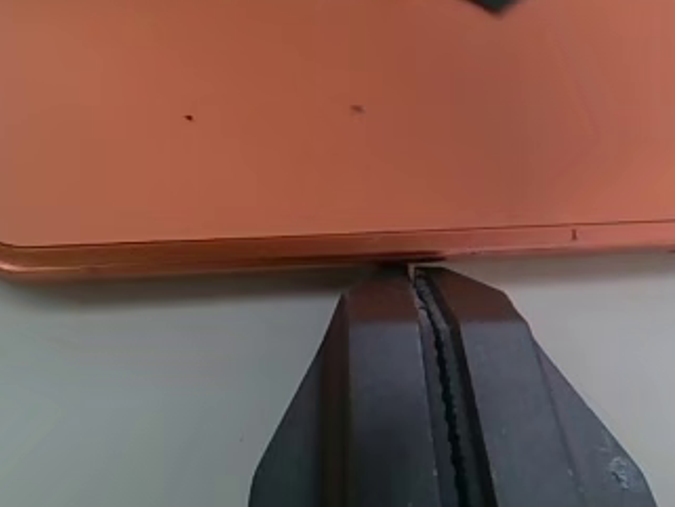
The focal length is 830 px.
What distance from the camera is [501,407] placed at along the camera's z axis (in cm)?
6.8

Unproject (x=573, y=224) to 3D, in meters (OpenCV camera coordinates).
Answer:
(0.028, -0.004, 0.099)

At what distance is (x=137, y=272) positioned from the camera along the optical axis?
0.09 metres

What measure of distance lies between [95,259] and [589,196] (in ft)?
0.19

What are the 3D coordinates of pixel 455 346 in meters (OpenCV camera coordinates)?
(0.010, 0.008, 0.070)

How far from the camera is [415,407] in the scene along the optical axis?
0.223 feet

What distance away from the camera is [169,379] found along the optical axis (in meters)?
0.10

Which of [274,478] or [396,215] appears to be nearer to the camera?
[274,478]

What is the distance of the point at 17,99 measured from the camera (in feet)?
0.28

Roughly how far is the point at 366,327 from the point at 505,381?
13mm

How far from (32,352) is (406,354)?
4.7 cm

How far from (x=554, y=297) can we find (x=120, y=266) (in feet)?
0.18

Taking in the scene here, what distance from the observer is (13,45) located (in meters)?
0.09

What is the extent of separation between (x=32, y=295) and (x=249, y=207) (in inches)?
1.10

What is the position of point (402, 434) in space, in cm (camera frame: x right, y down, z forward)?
(0.5, 1.4, 6.5)

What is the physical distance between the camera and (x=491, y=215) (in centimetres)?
9.7

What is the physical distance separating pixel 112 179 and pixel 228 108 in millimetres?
15

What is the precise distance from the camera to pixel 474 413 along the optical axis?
67 mm

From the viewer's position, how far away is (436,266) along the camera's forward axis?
0.09 m

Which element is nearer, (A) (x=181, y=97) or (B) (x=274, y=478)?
(B) (x=274, y=478)
